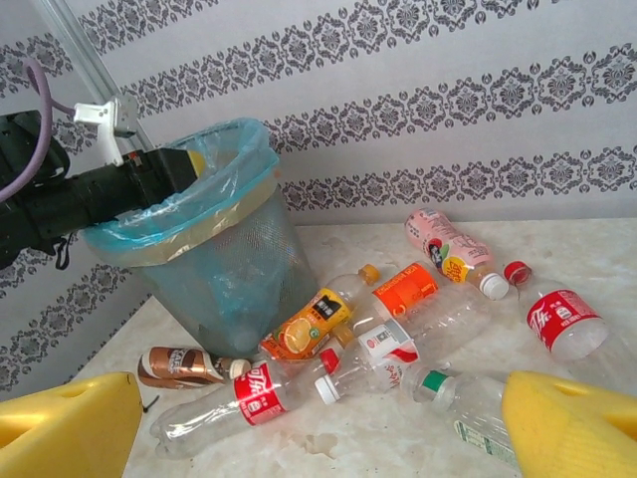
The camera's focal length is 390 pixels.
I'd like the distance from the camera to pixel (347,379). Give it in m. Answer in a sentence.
The depth of pixel (347,379) is 0.455 meters.
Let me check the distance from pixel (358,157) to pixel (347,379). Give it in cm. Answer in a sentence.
The straight-line distance between pixel (358,157) and pixel (347,379) is 39.8 centimeters.
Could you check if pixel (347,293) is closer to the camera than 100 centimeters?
yes
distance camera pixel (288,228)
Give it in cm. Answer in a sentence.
The distance between the lens and pixel (288,228) is 55.0 centimeters.
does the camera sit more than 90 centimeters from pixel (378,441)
no
